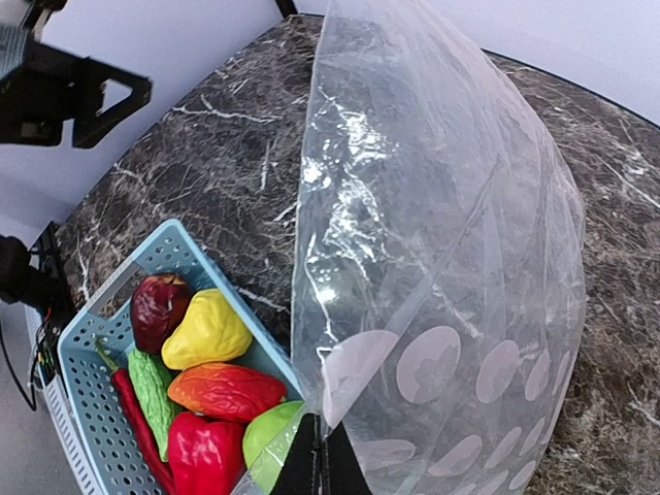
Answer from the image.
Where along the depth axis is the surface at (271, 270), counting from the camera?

37.1 centimeters

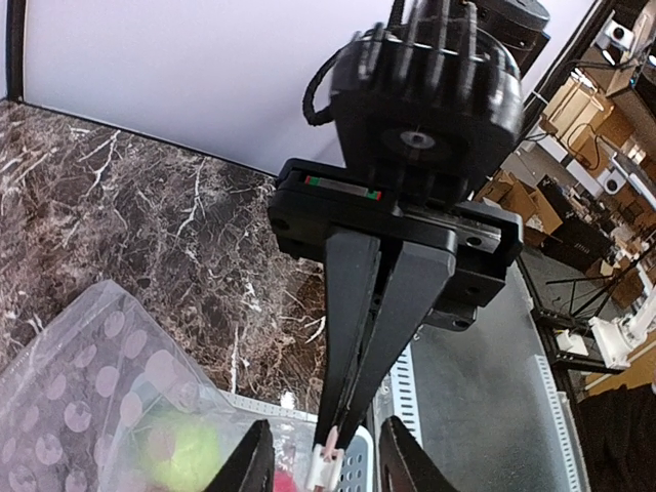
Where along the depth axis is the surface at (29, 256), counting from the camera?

32.6 centimeters

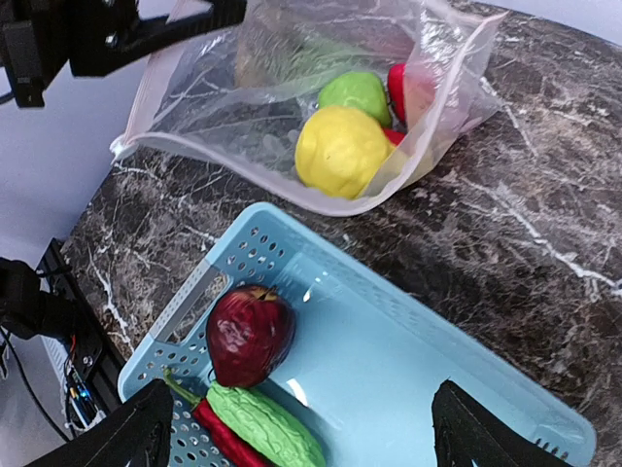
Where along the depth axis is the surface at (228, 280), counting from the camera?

27.3 centimeters

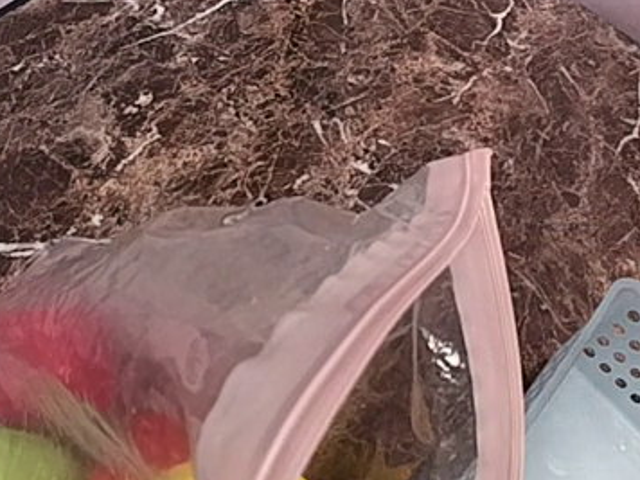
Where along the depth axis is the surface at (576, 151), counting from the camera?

48.4 centimeters

